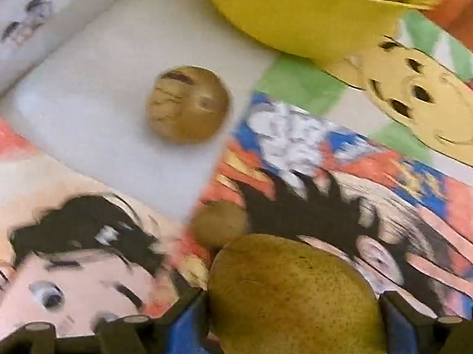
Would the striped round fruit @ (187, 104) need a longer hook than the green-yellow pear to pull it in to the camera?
Yes.
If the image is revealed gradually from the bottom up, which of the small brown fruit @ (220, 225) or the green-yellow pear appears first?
The green-yellow pear.
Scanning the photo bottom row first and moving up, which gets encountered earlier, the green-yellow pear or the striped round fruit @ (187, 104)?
The green-yellow pear.
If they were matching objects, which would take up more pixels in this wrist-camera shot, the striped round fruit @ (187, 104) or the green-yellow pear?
The green-yellow pear.
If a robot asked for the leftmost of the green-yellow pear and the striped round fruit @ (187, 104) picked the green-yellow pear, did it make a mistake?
Yes.
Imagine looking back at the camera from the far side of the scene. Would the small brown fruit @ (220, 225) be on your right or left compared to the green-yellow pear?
Right.
